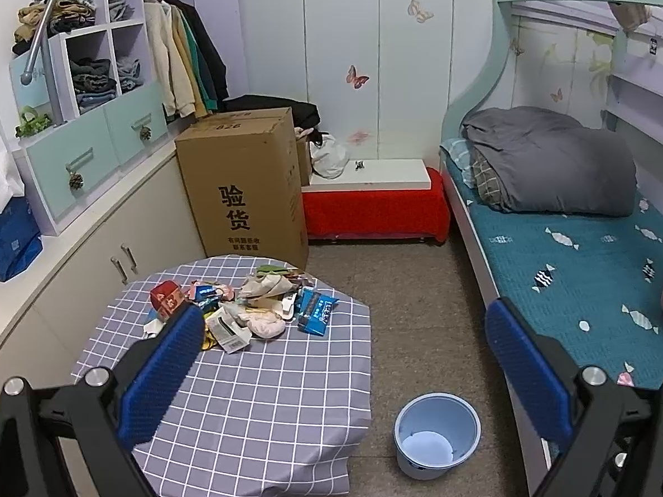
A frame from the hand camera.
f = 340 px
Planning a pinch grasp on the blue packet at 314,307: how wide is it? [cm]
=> 6.2 centimetres
